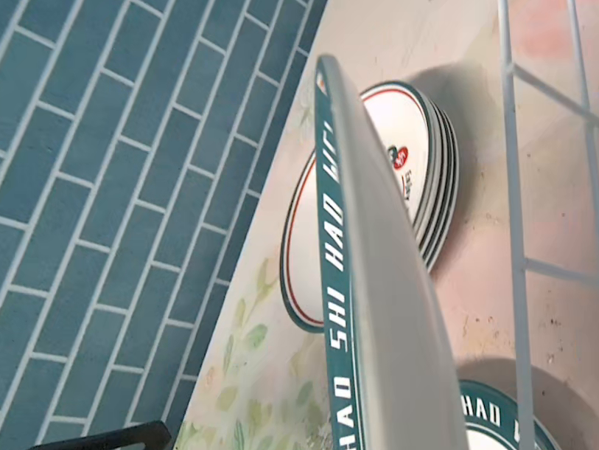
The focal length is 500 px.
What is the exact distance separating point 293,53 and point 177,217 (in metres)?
0.28

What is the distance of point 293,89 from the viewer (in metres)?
0.79

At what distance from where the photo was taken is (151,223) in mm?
724

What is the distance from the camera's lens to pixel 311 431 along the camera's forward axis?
43.9cm

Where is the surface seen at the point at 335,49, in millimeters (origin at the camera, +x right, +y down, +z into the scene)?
(52, -212, 662)

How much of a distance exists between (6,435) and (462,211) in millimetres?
580

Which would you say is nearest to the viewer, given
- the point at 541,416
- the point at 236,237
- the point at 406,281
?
the point at 406,281

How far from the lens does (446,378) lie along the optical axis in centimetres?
8.5

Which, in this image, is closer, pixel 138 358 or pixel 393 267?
pixel 393 267

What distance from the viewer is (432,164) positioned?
330 millimetres

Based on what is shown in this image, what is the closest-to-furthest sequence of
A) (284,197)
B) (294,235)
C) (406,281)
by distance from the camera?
(406,281)
(294,235)
(284,197)

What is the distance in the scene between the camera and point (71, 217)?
2.263 feet

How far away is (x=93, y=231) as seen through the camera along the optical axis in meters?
0.70

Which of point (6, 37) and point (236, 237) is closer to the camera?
point (6, 37)

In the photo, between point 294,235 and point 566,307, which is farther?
point 294,235

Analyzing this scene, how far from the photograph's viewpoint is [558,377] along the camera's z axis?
24.6cm

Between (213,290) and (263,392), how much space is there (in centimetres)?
24.8

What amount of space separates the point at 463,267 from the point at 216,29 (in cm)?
54.2

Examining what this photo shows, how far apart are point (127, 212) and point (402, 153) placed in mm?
429

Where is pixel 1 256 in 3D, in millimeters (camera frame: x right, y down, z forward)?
(-306, 32, 666)

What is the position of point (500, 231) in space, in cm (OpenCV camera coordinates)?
(13.5, 0.5, 31.4)

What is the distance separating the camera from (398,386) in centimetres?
7.8

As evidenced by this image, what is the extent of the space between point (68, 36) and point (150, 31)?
3.38 inches
